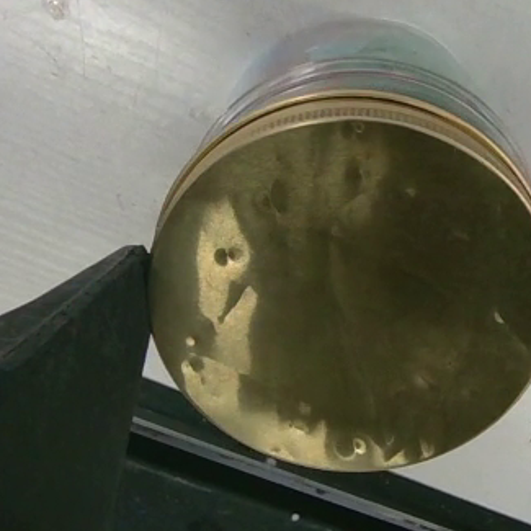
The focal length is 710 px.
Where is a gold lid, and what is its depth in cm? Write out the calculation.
Pixel: (352, 285)
Edges: (351, 95), (351, 469)
Size in the image = 469 − 95 = 374 px
Actual size ≈ 7.5 cm
Distance = focal length × actual size / size in the image = 710 × 7.5 / 374 = 14.2 cm
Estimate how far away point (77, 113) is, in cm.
20.6
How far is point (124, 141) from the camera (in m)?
0.211
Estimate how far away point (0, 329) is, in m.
0.098
